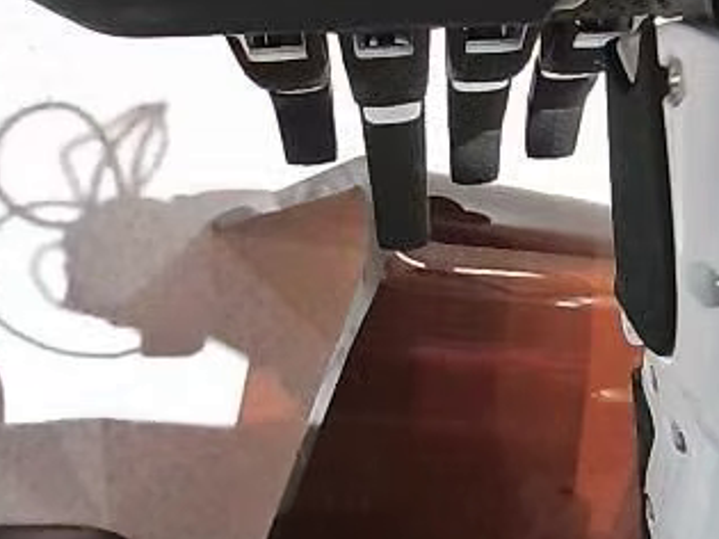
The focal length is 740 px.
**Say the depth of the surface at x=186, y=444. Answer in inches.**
19.5 in

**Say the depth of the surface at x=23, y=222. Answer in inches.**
19.0 in

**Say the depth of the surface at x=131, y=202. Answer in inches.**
19.7 in

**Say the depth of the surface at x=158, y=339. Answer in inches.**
19.6 in

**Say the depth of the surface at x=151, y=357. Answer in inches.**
19.5 in

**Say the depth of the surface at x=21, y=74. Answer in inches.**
19.4 in

